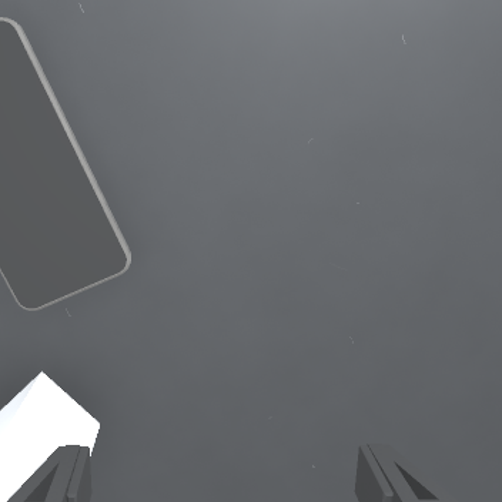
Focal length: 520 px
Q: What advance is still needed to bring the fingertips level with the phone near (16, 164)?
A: About 18.7 cm.
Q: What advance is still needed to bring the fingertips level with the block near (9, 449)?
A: About 11.7 cm.
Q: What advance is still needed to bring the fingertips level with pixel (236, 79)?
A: About 19.3 cm.
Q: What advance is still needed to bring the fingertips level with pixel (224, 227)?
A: About 19.0 cm.
